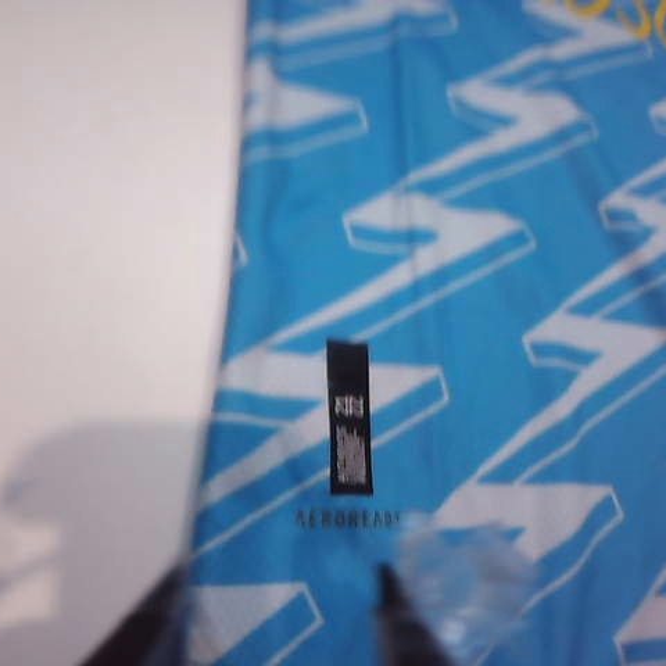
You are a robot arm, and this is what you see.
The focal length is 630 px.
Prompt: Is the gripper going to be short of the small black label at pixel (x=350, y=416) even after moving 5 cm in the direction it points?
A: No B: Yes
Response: B

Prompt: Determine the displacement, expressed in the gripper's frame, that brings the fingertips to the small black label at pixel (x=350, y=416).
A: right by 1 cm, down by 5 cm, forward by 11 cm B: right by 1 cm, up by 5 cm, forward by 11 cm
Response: A

